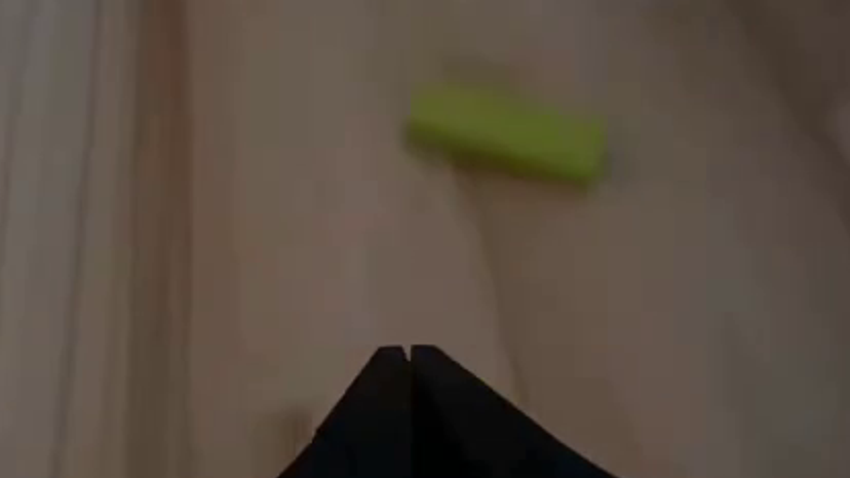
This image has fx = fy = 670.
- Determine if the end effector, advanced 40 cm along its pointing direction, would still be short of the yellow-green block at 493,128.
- no
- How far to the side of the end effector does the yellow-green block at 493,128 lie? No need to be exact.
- 4 cm to the right
